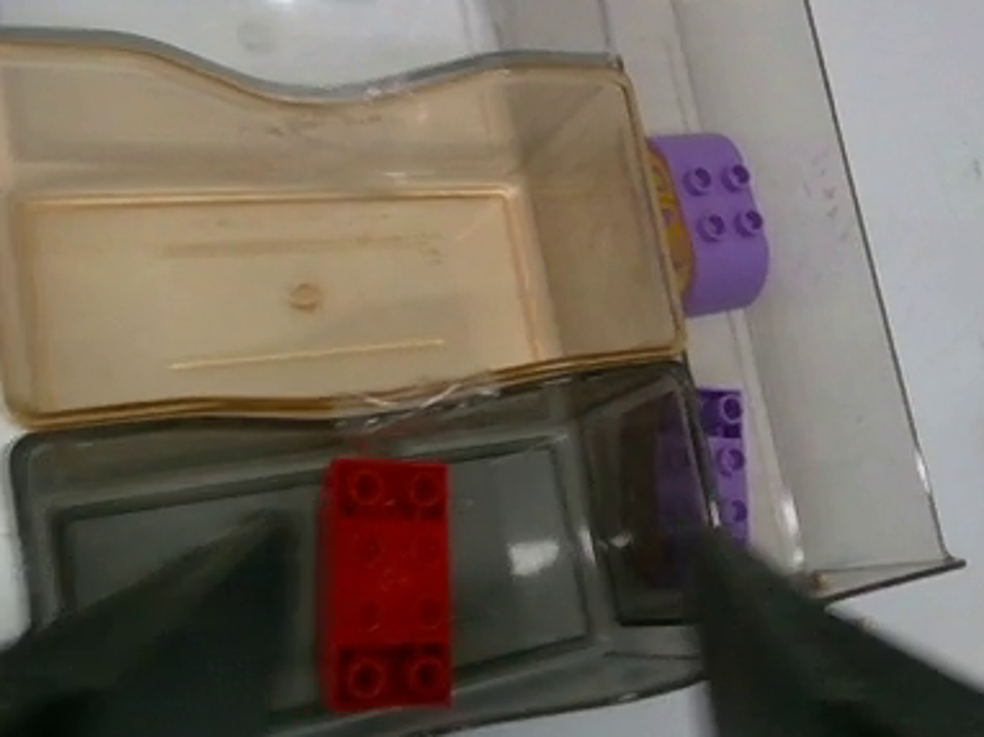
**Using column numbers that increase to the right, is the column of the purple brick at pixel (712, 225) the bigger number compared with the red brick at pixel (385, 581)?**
yes

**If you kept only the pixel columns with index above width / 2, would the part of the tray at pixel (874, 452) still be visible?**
yes

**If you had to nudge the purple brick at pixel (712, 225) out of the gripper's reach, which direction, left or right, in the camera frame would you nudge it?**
right

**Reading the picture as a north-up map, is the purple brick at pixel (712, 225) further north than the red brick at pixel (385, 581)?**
yes

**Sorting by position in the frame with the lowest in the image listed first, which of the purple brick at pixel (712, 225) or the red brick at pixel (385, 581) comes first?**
the red brick

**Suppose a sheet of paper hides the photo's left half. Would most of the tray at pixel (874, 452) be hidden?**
no

